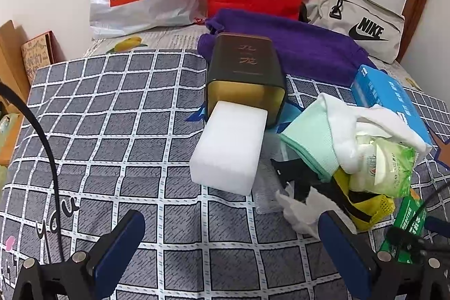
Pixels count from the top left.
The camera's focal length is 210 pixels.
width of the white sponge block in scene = 49mm
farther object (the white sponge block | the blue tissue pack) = the blue tissue pack
